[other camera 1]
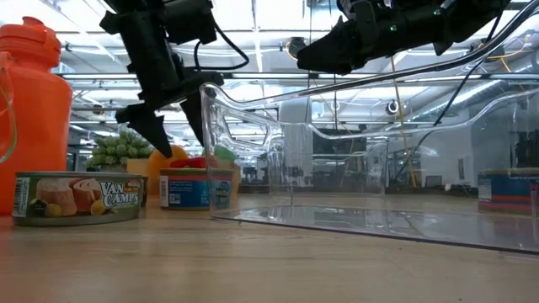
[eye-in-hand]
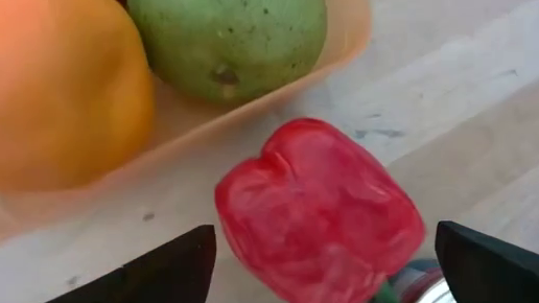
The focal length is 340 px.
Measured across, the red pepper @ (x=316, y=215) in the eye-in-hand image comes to 66 mm.
